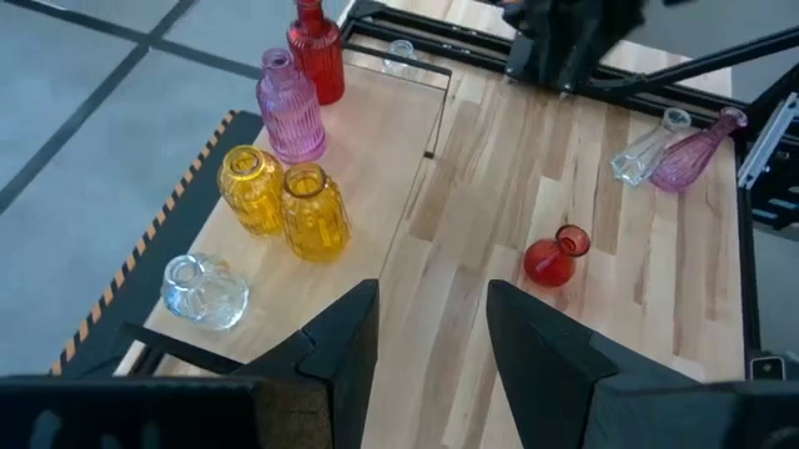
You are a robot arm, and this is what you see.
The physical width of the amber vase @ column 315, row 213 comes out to 5.4 centimeters.
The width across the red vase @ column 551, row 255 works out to 5.6 centimeters.
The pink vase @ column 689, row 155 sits 61.2 centimeters from the camera.
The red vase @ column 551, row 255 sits 52.7 centimeters from the camera.
